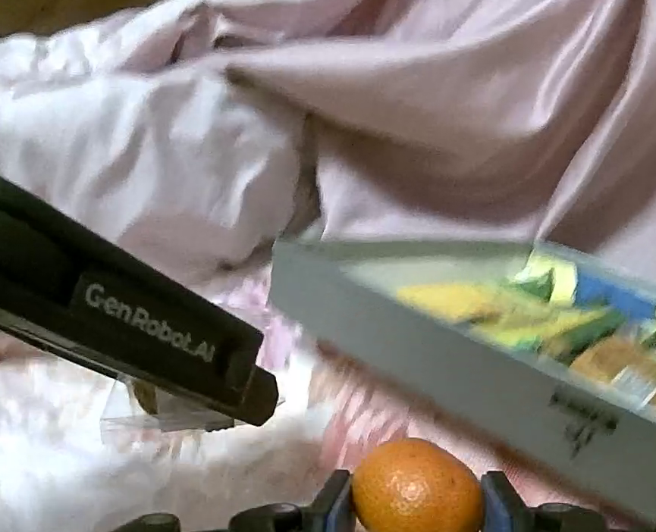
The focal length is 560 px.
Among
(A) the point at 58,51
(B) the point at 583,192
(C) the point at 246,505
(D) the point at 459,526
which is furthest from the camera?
(A) the point at 58,51

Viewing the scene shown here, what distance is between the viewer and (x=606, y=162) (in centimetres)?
40.7

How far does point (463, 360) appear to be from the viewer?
0.188m

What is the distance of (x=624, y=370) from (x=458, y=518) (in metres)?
0.084

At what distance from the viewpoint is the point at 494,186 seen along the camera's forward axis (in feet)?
1.476

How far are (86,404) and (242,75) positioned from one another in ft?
0.854

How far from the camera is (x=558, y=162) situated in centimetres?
42.5

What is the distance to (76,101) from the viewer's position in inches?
14.47

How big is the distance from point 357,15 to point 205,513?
0.498 metres

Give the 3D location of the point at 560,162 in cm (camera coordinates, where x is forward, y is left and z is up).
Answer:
(42.4, -18.5, 8.9)

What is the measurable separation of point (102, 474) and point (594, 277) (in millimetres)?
361

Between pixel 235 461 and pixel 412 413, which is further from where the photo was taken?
pixel 235 461

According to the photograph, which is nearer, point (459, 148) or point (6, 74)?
point (459, 148)

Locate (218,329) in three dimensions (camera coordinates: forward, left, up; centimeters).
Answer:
(11.1, 2.2, -1.2)

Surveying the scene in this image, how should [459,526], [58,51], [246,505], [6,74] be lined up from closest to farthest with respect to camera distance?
[459,526], [246,505], [6,74], [58,51]

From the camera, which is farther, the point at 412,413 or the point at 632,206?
the point at 632,206

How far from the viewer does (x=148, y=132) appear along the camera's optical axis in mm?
389

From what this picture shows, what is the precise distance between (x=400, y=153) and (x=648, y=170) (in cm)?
22.7

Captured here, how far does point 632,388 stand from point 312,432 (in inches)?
6.80

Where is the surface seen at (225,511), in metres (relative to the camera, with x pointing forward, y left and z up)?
(0.237, 0.050, -0.110)

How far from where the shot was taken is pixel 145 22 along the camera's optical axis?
0.757m

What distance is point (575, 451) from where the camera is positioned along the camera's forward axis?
155 millimetres

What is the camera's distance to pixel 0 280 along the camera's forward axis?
79 mm
